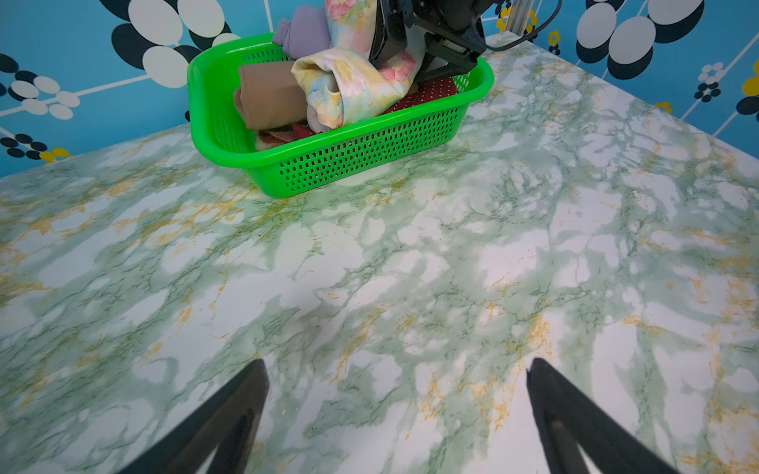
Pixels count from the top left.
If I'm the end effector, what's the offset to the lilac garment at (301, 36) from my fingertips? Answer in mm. Shift 125 mm to the left, 137 mm up and 372 mm forward.
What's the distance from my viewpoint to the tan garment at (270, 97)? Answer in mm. Somewhere near 323 mm.
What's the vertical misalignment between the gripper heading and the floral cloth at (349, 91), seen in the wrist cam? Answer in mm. Target offset 77 mm up.
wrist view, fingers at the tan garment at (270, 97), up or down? Up from the camera's view.
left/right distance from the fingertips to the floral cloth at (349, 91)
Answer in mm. Around 47 mm to the left.
